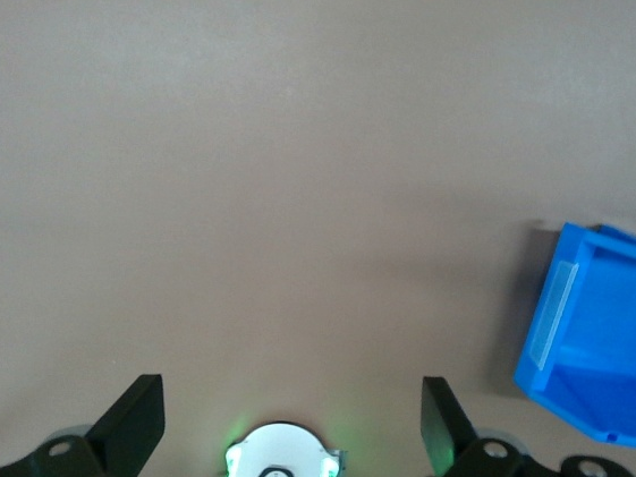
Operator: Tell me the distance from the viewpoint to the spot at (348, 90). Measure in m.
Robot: 0.562
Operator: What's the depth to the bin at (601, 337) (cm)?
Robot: 60.2
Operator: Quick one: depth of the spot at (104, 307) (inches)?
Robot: 26.4
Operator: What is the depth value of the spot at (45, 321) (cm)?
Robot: 68.4
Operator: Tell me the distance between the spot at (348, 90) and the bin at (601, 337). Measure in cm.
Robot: 48.4
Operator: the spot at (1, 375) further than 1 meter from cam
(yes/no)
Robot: no
